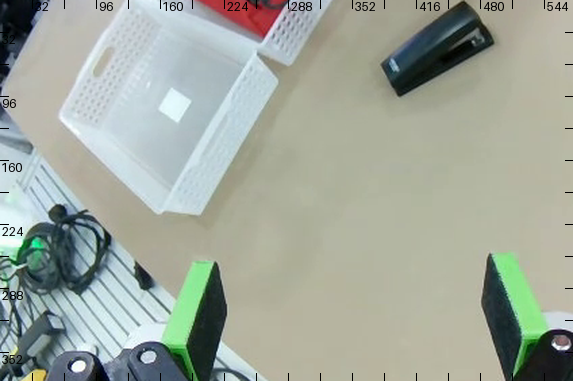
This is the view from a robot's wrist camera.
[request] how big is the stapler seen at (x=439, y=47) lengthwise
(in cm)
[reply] 11.0 centimeters
